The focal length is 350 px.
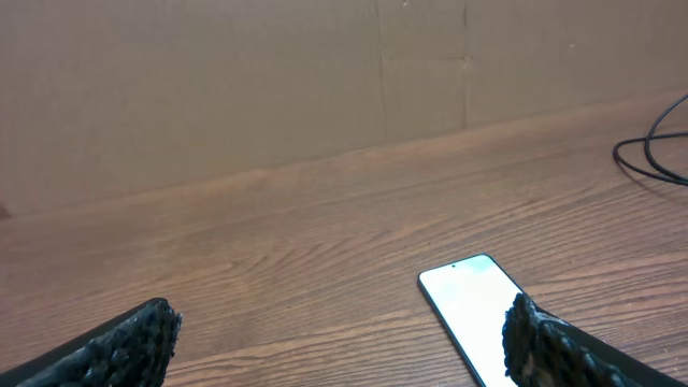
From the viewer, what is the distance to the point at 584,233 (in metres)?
0.36

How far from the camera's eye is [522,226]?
0.38 meters

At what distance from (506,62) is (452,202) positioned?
324mm

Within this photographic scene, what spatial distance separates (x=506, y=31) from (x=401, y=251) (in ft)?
1.46

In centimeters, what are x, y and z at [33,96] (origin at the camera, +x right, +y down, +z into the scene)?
(-46.8, -14.8, 52.0)

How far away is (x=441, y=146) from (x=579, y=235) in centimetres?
27.8

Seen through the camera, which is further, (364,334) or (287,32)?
(287,32)

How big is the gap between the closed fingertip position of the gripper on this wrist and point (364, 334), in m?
0.21

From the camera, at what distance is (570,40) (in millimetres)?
602

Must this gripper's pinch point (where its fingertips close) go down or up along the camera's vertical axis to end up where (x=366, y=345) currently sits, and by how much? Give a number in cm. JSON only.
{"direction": "down", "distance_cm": 8.8}

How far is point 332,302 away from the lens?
0.33m

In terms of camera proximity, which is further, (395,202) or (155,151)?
(155,151)

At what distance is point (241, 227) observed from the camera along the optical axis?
46.2 cm

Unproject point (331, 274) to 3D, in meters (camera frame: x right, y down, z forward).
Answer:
(-0.014, 0.082, 0.358)

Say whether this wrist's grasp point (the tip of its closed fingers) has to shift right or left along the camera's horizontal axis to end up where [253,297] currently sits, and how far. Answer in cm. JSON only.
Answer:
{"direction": "left", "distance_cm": 9.0}

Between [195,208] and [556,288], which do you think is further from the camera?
[195,208]

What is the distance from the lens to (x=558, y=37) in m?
0.60

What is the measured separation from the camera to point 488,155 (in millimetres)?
538

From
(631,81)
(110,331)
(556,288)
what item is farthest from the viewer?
(631,81)

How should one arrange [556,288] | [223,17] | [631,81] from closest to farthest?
[556,288], [223,17], [631,81]

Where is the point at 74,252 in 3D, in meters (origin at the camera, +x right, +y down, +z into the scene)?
(-0.369, 0.079, 0.472)

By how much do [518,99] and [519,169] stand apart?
0.711 ft

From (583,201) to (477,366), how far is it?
0.27m

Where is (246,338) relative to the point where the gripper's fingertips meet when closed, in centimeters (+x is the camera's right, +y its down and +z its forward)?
(-8.5, 9.2, 20.9)

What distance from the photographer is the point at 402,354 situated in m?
0.27

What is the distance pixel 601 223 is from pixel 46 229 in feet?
2.49

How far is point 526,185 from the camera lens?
0.45 metres
